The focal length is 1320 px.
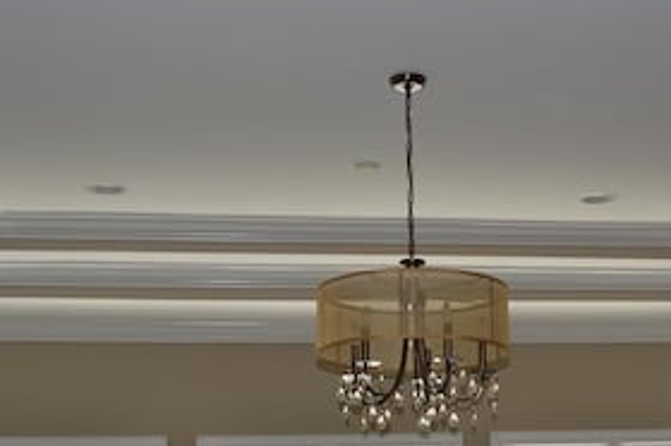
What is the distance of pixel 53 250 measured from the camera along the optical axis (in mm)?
5980

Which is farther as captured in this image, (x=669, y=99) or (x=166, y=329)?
(x=166, y=329)

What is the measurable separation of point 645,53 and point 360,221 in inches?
81.9

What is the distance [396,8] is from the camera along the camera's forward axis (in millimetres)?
3825

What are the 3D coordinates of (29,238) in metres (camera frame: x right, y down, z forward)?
(-1.33, 0.07, 5.94)

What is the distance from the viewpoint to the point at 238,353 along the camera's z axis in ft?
22.5

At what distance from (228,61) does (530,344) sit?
333 centimetres

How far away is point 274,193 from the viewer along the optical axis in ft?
18.2

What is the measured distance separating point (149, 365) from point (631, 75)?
132 inches

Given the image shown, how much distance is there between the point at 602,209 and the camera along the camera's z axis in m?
5.85

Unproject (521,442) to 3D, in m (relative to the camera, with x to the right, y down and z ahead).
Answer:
(0.97, 1.15, 6.89)

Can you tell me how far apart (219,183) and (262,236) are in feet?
1.97

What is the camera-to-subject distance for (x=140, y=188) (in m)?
5.50

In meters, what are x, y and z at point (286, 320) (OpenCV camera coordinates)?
(-0.25, 0.49, 6.80)

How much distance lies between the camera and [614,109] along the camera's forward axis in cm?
463

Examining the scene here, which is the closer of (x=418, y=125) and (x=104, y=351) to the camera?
(x=418, y=125)

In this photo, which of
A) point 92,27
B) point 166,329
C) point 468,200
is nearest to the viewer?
point 92,27

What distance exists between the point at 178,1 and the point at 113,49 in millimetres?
414

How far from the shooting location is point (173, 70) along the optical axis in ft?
14.1

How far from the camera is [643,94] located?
14.7ft

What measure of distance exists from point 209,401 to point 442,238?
1560 millimetres

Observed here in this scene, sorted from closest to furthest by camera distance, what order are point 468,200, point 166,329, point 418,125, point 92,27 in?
1. point 92,27
2. point 418,125
3. point 468,200
4. point 166,329

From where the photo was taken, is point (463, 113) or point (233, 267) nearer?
point (463, 113)
